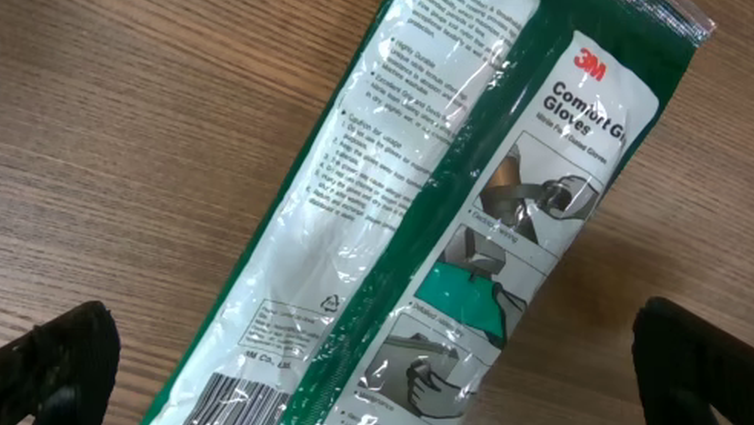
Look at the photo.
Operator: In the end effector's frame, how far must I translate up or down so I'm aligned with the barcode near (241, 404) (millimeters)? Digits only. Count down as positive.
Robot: 112
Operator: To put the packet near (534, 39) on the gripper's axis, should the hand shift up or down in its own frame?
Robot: up
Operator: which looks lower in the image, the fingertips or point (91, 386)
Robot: point (91, 386)
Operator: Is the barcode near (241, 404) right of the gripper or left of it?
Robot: left
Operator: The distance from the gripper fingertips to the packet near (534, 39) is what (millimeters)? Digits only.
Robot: 147
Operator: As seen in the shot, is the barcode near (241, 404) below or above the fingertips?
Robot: below
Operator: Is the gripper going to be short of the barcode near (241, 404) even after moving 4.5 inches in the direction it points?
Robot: no
